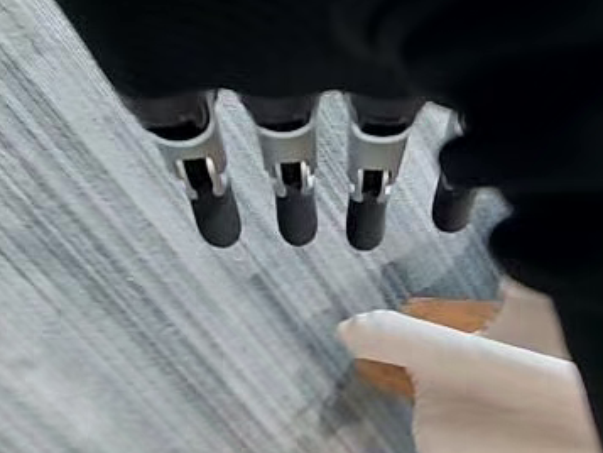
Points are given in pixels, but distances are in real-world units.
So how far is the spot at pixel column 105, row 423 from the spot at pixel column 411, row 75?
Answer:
The distance from the spot at pixel column 105, row 423 to the spot at pixel column 411, row 75 is 23 inches.
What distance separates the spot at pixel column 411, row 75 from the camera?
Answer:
The spot at pixel column 411, row 75 sits 3 inches from the camera.
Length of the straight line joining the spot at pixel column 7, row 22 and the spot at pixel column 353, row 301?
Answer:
The straight-line distance between the spot at pixel column 7, row 22 and the spot at pixel column 353, row 301 is 19 inches.
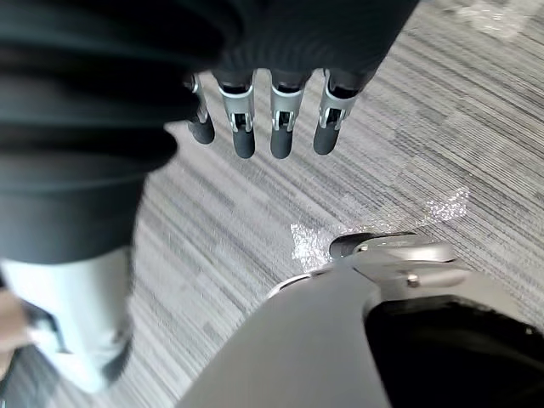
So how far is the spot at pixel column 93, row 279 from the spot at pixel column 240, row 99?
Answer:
The distance from the spot at pixel column 93, row 279 to the spot at pixel column 240, row 99 is 4 inches.
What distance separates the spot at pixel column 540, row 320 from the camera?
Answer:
The spot at pixel column 540, row 320 sits 17 inches from the camera.
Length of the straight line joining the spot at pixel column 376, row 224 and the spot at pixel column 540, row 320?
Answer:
The straight-line distance between the spot at pixel column 376, row 224 and the spot at pixel column 540, row 320 is 12 inches.
